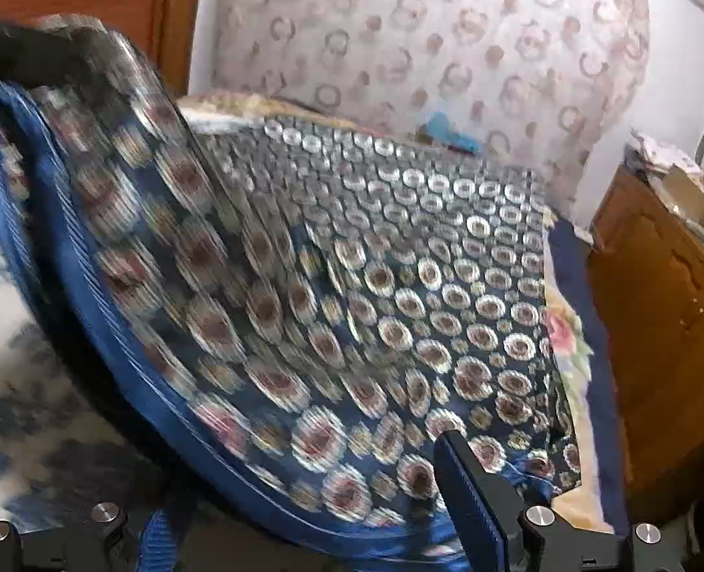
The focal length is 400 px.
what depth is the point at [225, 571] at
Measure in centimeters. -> Roughly 10 cm.
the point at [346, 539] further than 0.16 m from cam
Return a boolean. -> False
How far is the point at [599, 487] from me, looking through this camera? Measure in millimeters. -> About 454 mm from the camera.
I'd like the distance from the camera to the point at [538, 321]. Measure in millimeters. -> Roughly 203 mm from the viewpoint.
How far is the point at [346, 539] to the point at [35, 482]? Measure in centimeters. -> It comes to 11 cm.
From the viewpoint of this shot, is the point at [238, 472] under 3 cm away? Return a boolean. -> False
